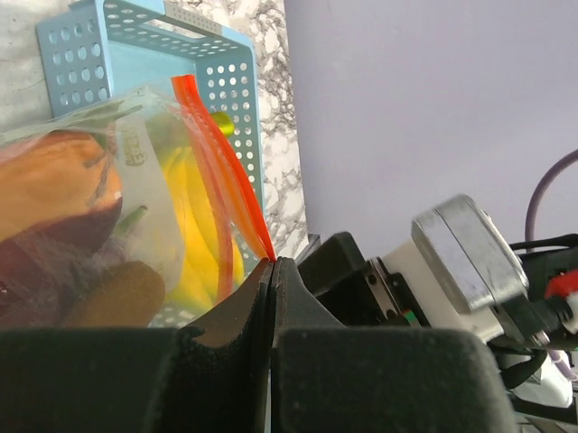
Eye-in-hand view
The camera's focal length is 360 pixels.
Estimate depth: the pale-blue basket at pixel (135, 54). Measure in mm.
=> Estimated at 360 mm.
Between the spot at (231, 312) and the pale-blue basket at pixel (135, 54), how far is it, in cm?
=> Roughly 36.6 cm in a straight line.
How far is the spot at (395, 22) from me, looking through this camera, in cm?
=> I'd estimate 63.4 cm.
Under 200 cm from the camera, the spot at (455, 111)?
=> Yes
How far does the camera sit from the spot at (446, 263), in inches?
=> 5.8 in.
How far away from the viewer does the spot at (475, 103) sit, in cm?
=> 63.5 cm.
